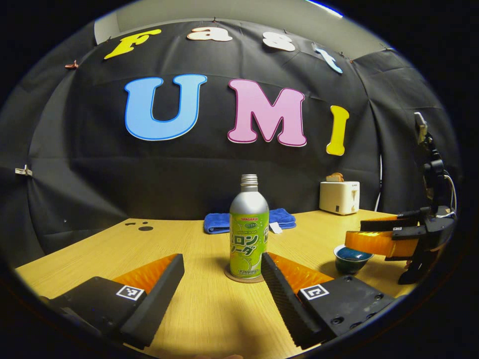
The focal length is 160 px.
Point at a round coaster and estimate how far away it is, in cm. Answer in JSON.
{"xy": [246, 280], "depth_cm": 22.5}
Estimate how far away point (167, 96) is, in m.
0.495
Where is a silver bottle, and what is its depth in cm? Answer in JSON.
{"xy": [248, 234], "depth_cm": 22.4}
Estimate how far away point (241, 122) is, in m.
0.560
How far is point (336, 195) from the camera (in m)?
0.610
